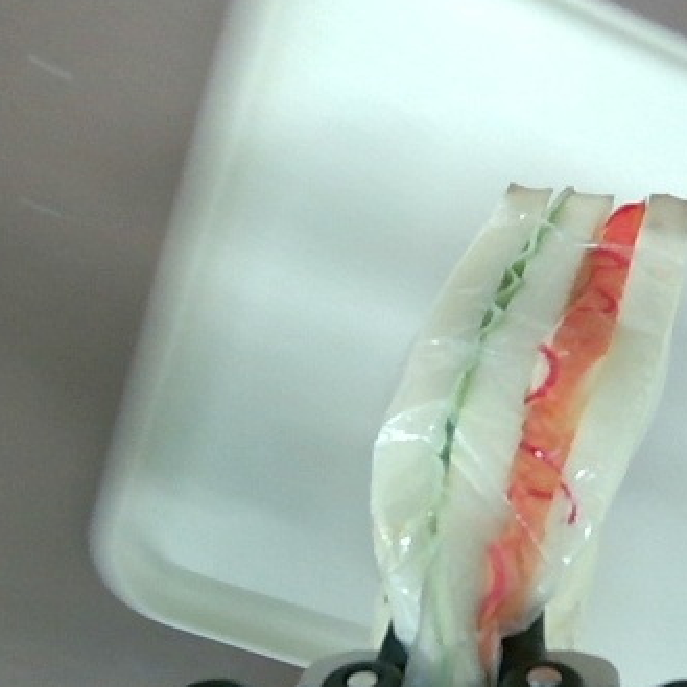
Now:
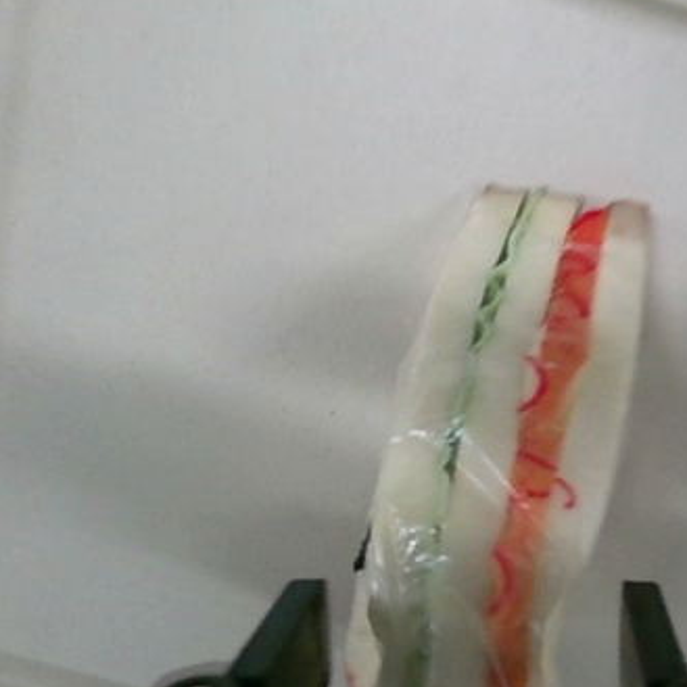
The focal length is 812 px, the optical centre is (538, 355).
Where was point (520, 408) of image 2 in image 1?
moved
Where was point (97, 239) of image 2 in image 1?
[330, 252]
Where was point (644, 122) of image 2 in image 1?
out of view
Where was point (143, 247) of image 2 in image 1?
[368, 262]
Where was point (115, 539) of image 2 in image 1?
[308, 492]
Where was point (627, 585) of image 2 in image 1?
on the gripper
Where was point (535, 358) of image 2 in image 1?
moved
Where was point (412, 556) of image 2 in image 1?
moved
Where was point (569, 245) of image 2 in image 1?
moved
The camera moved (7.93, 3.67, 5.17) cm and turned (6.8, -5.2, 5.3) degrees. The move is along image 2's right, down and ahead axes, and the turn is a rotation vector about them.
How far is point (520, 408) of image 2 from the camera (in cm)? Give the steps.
Match in image 1: it moved, so can't triangulate
Estimated depth ≈ 16.9 cm
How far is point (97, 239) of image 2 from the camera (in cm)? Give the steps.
Match in image 1: (330, 252)
Lens distortion: small
With the camera's turn undone = (330, 252) rotated by (-6.8, 5.2, -5.3) degrees = (404, 366)
Shift in x = 404 - 97 = 307 px
Pixels from centre = 404 - 538 = -134 px
Depth = (focal length · move right - pixels from centre · move ahead) / shift = (812 · 7.93 - (-134) · 5.17) / 307 = (6439.16 - (-692.78)) / 307 = 7131.94 / 307 = 23.2 cm
